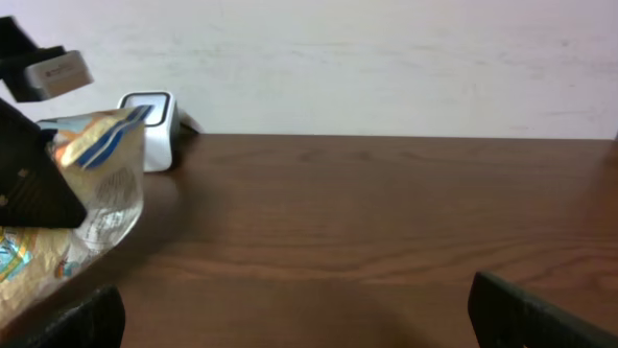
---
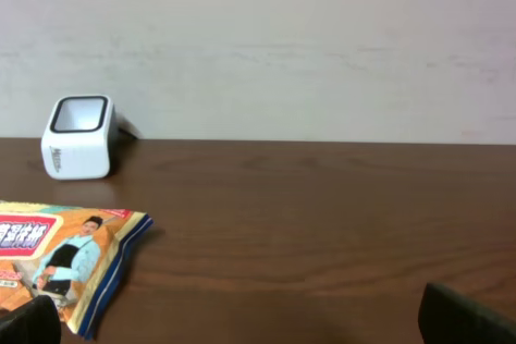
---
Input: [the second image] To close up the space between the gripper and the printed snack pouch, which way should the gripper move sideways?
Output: left
